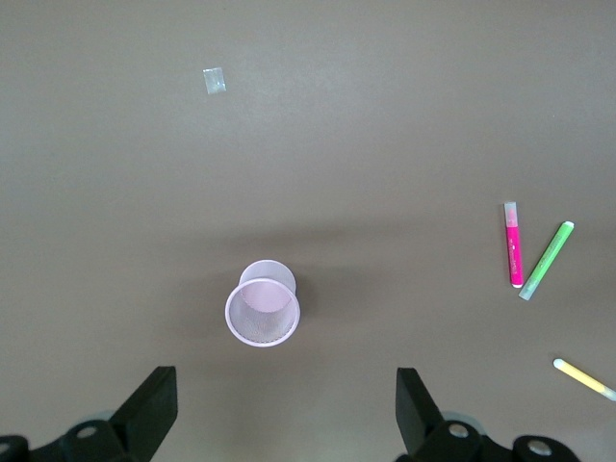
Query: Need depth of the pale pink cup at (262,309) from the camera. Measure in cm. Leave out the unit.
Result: 53.7
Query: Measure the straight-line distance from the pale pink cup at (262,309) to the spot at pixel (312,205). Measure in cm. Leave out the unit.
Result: 16.5
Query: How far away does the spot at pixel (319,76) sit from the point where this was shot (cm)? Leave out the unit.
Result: 48.6
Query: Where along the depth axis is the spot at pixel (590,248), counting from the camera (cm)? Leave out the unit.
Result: 55.4
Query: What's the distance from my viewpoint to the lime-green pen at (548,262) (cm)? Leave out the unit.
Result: 54.0
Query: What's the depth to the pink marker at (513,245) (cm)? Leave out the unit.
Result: 54.2
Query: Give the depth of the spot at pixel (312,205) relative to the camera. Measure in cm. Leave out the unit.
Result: 52.2
